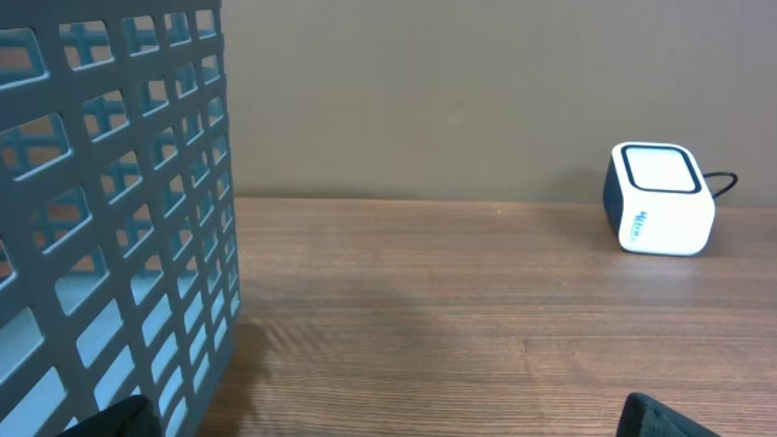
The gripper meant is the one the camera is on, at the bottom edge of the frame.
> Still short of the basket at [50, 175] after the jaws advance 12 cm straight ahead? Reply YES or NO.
NO
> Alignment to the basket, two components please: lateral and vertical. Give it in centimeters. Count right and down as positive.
(-9.9, -3.5)
